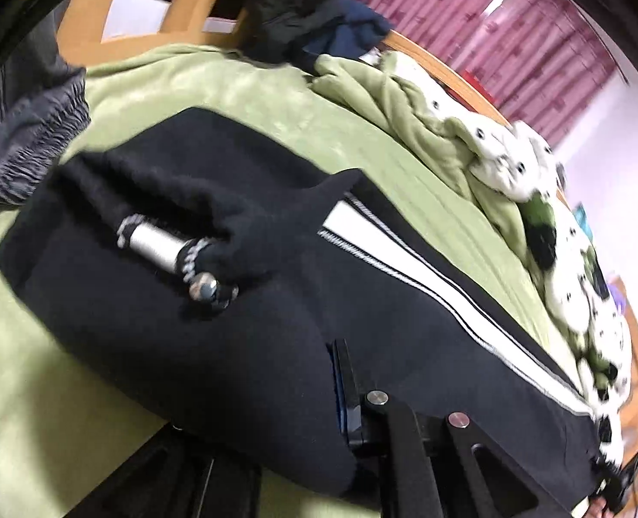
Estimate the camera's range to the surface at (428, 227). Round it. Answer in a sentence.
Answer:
It's roughly 0.32 m from the lens.
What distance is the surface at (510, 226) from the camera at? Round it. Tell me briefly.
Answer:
Maybe 0.52 m.
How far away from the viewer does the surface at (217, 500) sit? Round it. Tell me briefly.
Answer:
Roughly 0.04 m.
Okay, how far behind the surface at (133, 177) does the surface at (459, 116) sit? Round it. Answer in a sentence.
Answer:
I'd say 0.33 m.
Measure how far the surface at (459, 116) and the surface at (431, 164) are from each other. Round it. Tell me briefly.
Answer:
Looks like 0.13 m.
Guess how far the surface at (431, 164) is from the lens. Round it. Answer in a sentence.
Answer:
The surface at (431, 164) sits about 0.51 m away.
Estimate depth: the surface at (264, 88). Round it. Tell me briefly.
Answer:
Approximately 0.37 m.
